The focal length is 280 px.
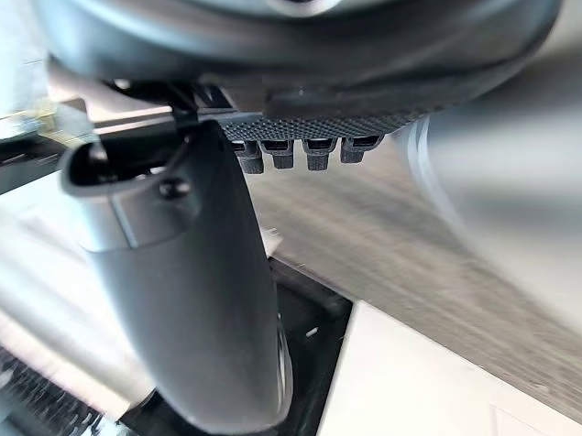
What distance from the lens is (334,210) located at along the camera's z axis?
2.443ft

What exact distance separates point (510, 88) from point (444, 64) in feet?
0.16

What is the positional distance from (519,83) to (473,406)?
2.695 feet

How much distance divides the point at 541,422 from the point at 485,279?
396 millimetres

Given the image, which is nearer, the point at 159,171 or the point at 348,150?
the point at 159,171

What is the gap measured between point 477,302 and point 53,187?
0.84 m

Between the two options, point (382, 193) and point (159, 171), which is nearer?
point (159, 171)

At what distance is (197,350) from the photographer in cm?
5.9

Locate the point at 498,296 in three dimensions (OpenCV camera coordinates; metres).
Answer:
(0.490, 0.185, 0.645)

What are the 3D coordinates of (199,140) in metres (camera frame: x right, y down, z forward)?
(-0.018, -0.015, 0.055)

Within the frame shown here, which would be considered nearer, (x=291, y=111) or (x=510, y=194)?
(x=291, y=111)

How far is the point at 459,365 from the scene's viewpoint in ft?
2.38

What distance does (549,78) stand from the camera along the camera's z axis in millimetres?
77

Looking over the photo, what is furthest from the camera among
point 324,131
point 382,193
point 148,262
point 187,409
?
point 382,193

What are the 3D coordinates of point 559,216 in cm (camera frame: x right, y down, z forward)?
(8.9, 0.0, 9.0)

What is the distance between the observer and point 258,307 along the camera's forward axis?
0.223ft

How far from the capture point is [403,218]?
2.195 ft

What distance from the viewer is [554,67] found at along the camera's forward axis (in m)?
0.08

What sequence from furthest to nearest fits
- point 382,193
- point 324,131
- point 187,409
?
1. point 382,193
2. point 324,131
3. point 187,409

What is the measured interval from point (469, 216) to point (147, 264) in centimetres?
11.6

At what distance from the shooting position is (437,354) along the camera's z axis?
0.73 metres

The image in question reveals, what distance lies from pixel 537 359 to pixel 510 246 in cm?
83.1

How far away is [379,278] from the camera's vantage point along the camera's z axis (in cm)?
76.7
